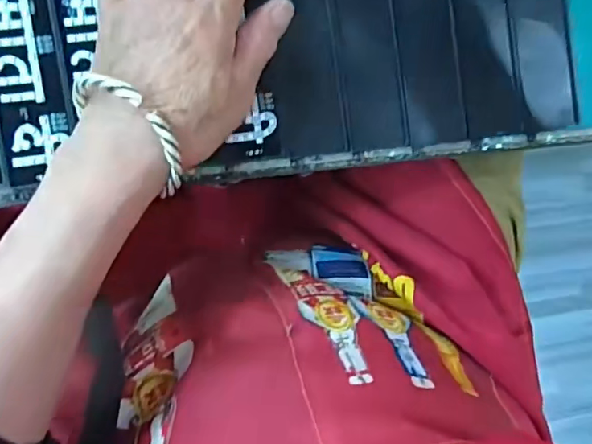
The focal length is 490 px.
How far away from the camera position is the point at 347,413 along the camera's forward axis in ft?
0.857

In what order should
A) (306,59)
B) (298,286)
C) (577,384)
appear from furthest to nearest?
1. (577,384)
2. (298,286)
3. (306,59)

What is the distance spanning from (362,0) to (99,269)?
21.7 cm

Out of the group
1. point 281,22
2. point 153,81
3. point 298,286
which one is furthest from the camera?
point 298,286

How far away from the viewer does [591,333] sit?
3.800ft

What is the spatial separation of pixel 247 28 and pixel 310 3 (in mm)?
56

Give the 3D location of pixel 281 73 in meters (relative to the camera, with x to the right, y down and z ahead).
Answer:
(-0.008, -0.090, 0.293)

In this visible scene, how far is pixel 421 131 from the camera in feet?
1.008

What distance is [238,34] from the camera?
25.9 centimetres

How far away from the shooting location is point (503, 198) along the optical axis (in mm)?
369

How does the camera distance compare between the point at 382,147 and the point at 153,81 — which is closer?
the point at 153,81

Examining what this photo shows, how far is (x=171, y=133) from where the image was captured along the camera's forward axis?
245 mm

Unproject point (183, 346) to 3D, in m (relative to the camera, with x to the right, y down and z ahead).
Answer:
(-0.070, 0.077, 0.324)

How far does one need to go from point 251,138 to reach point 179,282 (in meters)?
0.124

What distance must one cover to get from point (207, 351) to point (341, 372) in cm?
8.5

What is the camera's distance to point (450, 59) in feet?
0.996

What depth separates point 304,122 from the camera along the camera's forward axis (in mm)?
299

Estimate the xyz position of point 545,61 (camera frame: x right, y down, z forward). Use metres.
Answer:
(0.164, -0.105, 0.304)

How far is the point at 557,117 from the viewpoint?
312 millimetres

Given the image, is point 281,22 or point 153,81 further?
point 281,22

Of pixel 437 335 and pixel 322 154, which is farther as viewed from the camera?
pixel 437 335

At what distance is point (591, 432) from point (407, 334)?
117.2 centimetres

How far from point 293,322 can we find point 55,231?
144 mm
